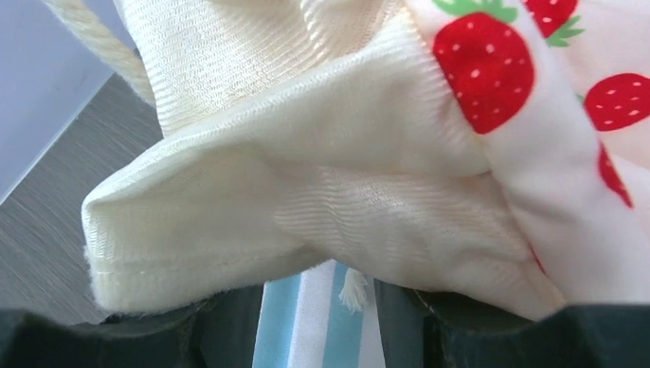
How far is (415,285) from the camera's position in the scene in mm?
85

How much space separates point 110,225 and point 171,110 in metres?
0.02

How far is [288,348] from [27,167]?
480mm

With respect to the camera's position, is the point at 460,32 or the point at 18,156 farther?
the point at 18,156

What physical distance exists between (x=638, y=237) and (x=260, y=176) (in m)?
0.07

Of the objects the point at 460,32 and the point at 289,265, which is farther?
the point at 289,265

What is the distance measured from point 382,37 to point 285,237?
42 mm

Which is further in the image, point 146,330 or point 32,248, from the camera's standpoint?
point 32,248

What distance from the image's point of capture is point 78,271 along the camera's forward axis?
0.42 meters

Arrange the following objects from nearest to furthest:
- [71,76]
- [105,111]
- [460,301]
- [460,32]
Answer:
[460,32] < [460,301] < [105,111] < [71,76]

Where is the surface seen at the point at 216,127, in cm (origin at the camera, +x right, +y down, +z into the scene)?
(-1.9, -1.0, 7.1)

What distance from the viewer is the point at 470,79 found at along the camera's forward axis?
0.205 feet

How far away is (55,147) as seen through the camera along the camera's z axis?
20.09 inches

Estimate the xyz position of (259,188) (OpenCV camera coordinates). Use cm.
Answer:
(-1.2, 0.1, 7.8)

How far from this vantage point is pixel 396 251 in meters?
0.08

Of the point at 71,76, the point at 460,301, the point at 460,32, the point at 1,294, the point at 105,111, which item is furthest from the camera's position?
the point at 71,76

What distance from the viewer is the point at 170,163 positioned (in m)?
0.07

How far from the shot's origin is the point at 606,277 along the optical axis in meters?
0.07

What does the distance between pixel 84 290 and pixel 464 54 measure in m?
0.45

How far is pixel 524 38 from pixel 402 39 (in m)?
0.02

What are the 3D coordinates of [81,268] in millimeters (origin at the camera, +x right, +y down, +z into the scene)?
(-251, 87, 417)

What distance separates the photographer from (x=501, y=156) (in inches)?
2.63

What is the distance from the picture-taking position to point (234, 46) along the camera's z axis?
7.4 cm
